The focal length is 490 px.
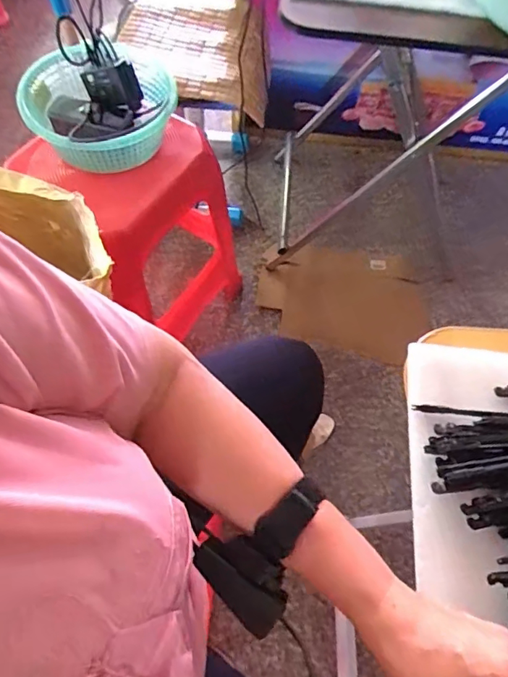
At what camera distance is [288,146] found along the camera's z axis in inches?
56.23

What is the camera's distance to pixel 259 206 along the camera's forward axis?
55.85 inches

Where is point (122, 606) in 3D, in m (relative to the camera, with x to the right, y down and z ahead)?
(-0.058, 0.117, 0.214)

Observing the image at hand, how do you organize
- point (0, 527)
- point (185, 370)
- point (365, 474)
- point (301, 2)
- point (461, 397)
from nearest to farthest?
point (0, 527), point (185, 370), point (461, 397), point (301, 2), point (365, 474)

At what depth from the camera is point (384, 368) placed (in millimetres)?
1214

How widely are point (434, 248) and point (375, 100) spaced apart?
0.442 m

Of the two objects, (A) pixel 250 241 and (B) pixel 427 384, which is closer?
(B) pixel 427 384

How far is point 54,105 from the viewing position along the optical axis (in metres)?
0.805

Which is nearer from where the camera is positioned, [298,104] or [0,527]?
[0,527]

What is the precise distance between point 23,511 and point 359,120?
4.892ft

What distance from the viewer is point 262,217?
140.8cm

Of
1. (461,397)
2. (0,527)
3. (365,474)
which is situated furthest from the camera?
(365,474)

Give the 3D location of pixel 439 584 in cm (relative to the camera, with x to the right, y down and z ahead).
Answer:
(13.0, 17.3, 34.2)

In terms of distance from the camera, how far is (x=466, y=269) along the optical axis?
136.7cm

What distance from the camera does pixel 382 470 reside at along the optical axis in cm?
111.1

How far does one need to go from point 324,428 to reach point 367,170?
0.899 metres

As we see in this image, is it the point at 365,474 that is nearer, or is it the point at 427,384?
the point at 427,384

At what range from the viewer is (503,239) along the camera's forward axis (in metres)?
1.370

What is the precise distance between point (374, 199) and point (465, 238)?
0.284 m

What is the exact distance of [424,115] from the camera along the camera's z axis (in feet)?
4.653

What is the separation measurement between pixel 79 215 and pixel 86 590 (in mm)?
517

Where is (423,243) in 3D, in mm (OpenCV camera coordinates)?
(472, -264, 1359)

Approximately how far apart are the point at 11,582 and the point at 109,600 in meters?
0.048
